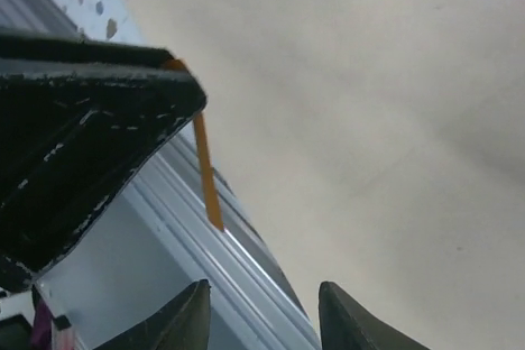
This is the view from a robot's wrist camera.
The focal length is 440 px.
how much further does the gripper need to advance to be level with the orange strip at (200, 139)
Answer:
57 millimetres
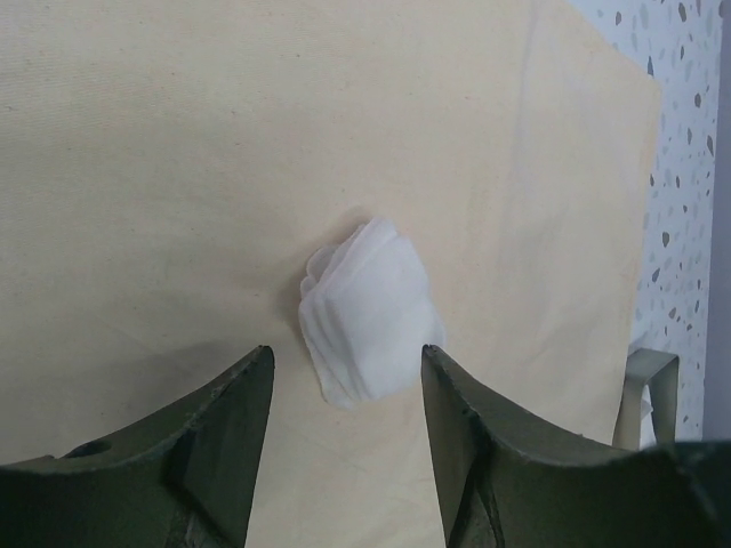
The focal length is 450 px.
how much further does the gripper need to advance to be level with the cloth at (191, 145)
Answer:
47 millimetres
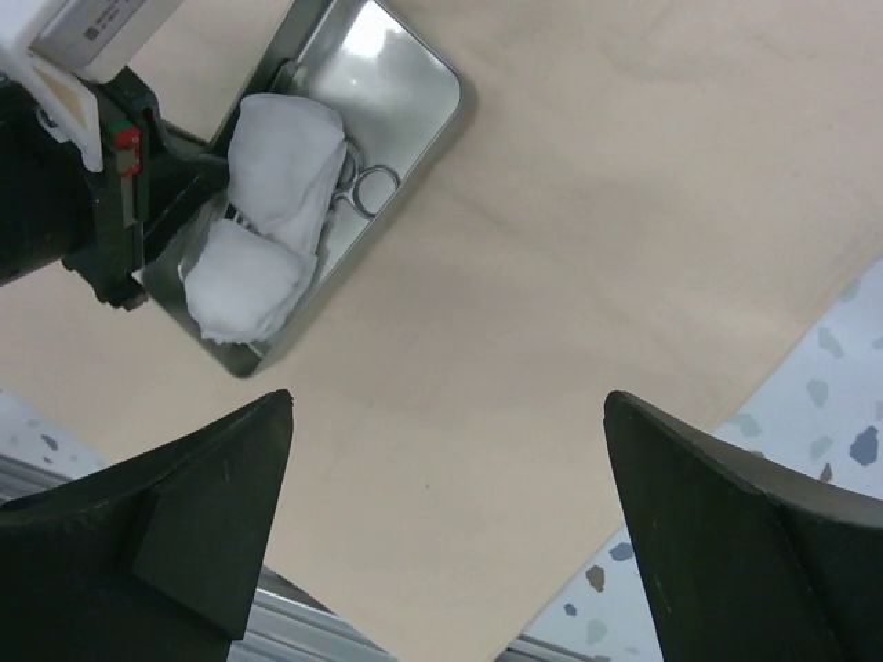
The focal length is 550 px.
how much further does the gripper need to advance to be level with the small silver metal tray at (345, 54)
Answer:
194 millimetres
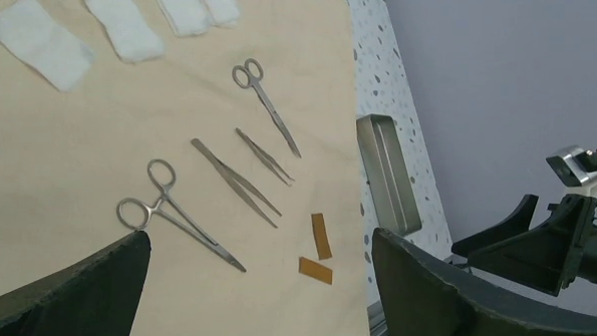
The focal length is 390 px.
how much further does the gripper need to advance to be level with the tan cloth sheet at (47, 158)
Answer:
115 millimetres
